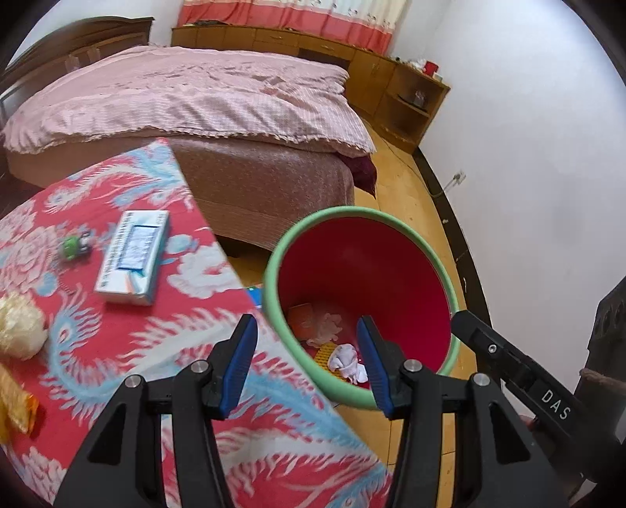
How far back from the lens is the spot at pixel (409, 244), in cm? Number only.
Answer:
32.0
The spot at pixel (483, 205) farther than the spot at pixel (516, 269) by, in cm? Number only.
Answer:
27.7
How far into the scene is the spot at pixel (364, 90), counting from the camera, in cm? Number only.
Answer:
207.7
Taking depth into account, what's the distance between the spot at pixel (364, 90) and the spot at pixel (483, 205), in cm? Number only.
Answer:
187.4
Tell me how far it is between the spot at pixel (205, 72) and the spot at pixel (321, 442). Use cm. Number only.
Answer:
127.9
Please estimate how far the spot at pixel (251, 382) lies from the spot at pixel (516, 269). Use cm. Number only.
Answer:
114.0
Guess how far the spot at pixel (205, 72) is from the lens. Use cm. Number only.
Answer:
78.2
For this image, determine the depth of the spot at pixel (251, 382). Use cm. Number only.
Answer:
14.6
